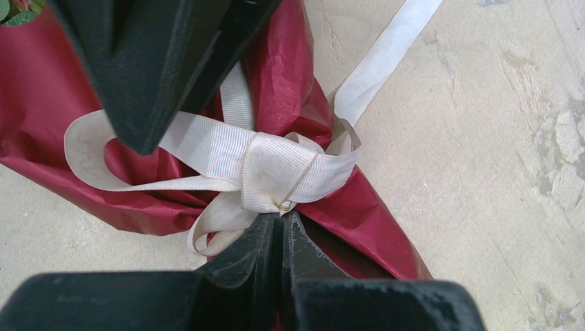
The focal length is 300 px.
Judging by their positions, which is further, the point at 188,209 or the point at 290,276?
the point at 188,209

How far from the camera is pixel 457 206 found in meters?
0.23

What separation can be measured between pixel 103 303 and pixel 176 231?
0.446ft

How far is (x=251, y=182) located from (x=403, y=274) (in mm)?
87

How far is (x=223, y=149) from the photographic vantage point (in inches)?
4.96

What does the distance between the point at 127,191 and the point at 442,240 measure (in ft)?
0.70

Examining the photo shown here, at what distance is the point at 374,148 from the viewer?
22.6 cm

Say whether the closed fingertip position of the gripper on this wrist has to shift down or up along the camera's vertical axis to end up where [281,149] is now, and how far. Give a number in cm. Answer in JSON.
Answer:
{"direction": "up", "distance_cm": 3.1}

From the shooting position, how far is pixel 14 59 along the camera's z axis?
0.15 m

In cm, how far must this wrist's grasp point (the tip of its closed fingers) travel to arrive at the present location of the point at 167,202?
5.9

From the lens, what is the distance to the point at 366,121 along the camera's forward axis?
0.746ft

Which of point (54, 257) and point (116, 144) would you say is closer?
point (116, 144)

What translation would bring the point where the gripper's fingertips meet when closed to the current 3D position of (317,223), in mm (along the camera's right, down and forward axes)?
(18, 5, 3)

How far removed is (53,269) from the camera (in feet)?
0.60

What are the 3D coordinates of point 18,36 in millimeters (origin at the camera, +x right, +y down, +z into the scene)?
(-146, -68, 155)

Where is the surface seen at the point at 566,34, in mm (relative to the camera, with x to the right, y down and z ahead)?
(243, -118, 266)

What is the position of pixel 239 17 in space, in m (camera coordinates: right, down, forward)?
(-0.023, -0.061, 0.122)

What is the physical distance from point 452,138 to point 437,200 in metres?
0.05

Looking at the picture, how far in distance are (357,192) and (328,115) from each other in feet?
0.17

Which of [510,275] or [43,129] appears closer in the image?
[43,129]

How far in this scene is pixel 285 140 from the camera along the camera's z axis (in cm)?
12.2

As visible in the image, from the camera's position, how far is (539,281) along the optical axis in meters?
0.23

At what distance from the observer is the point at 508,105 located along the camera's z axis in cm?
24.8

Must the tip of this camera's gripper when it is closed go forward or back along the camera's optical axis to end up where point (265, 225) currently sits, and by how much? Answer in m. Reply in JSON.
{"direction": "back", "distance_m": 0.034}

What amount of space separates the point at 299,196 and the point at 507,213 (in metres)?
0.20

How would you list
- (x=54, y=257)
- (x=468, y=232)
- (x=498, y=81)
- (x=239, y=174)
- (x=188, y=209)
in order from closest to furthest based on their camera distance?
(x=239, y=174) → (x=188, y=209) → (x=54, y=257) → (x=468, y=232) → (x=498, y=81)

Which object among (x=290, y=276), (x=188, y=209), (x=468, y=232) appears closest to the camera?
(x=290, y=276)
